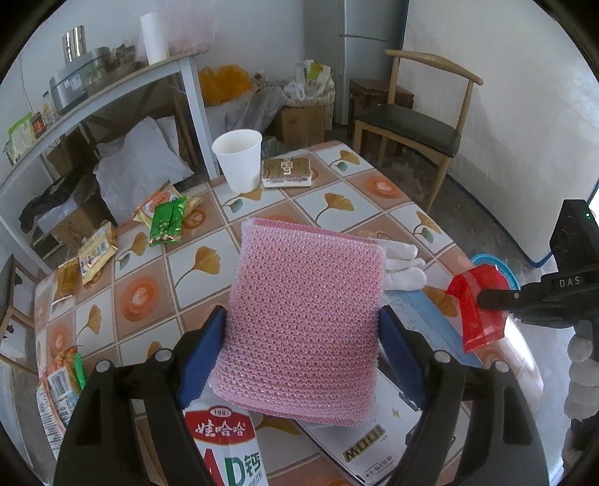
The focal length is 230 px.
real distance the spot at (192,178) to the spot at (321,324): 136.0 cm
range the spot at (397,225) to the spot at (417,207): 7.4 cm
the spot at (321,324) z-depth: 10.1 cm
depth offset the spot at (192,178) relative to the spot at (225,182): 84.3 cm
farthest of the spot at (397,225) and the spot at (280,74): the spot at (280,74)
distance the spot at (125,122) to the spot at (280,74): 127.3 cm
